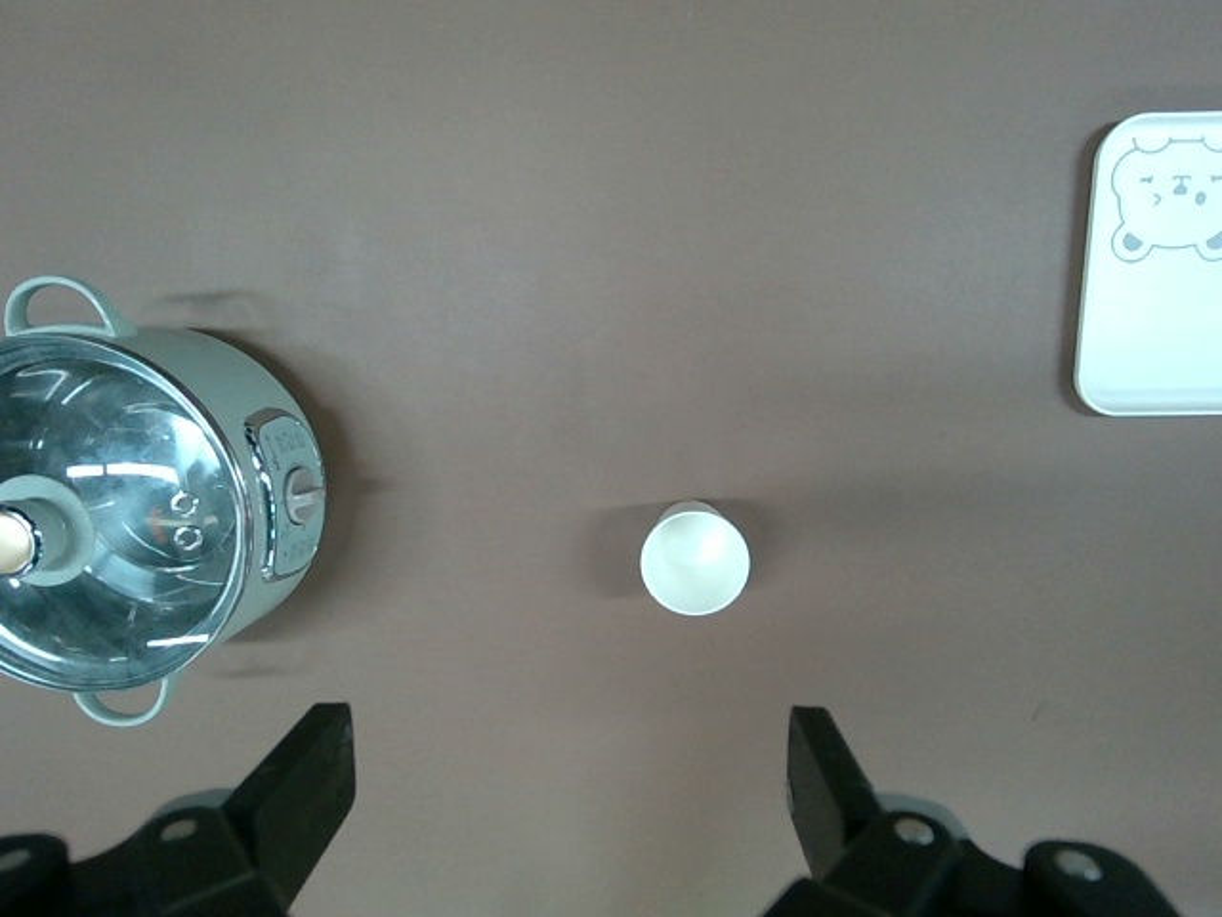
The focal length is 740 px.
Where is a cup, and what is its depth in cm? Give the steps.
Location: (694, 554)
Edges: (656, 524), (732, 599)
Apparent size = √((732 - 656)² + (599 - 524)²) = 107 px
Physical size ≈ 7.5 cm
Distance from the camera = focal length × physical size / apparent size = 740 × 7.5 / 107 = 51.9 cm
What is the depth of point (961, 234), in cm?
56.2
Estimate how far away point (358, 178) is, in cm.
56.7
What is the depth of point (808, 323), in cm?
57.7
